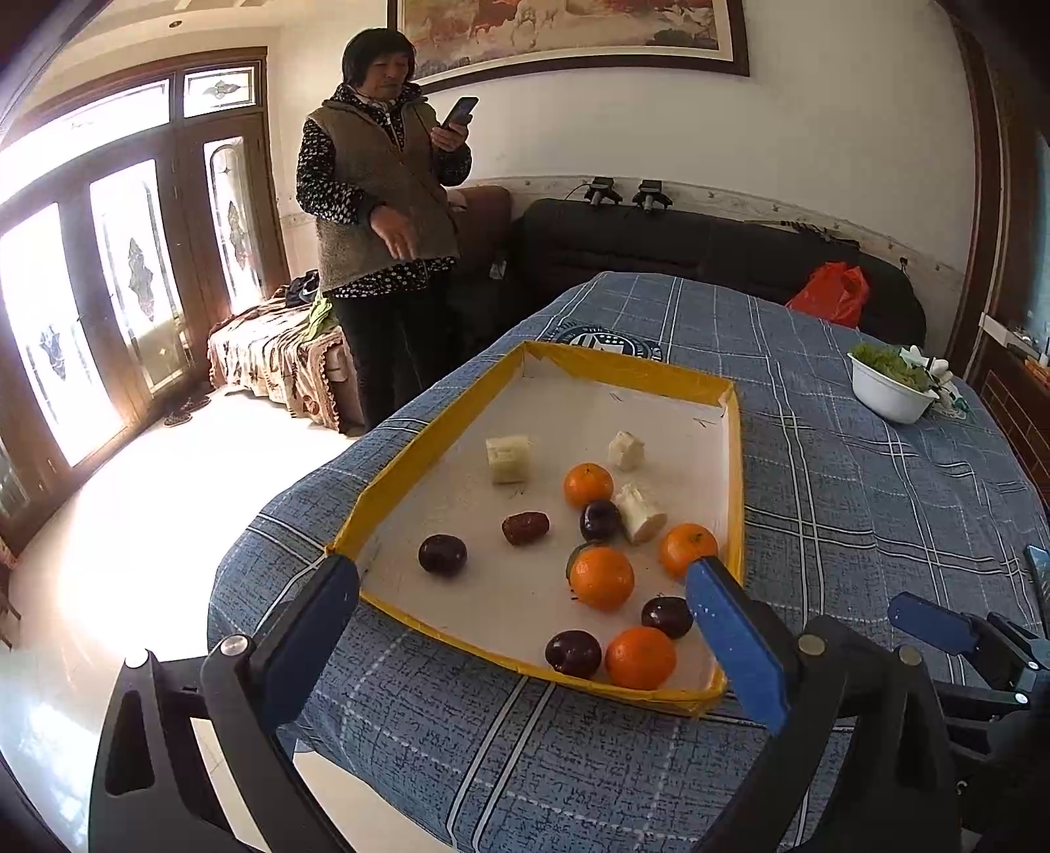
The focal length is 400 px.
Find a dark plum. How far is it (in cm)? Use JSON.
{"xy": [443, 555], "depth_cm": 23.2}
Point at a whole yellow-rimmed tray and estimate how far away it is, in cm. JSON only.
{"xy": [570, 398], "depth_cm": 40.8}
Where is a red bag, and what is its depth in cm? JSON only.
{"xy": [837, 291], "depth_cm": 86.3}
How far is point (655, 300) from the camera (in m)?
0.653
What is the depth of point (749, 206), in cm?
132.9
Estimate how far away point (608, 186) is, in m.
1.494
